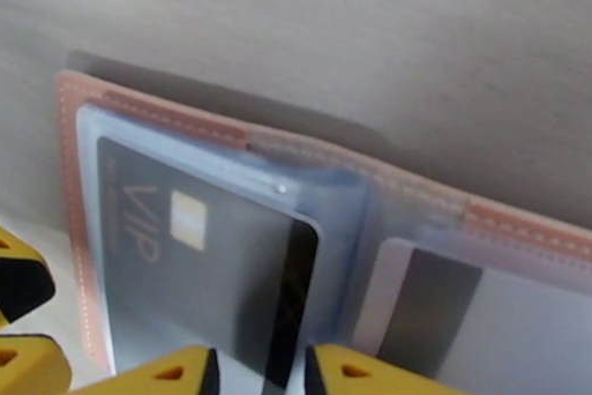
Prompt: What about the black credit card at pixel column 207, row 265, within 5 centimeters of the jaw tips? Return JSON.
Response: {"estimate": true}

